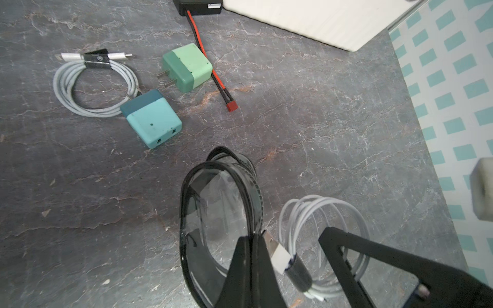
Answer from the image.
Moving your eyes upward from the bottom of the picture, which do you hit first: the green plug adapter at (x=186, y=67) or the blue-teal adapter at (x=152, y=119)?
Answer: the blue-teal adapter
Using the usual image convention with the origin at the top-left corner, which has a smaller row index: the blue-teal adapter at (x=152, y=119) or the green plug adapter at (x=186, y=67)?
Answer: the green plug adapter
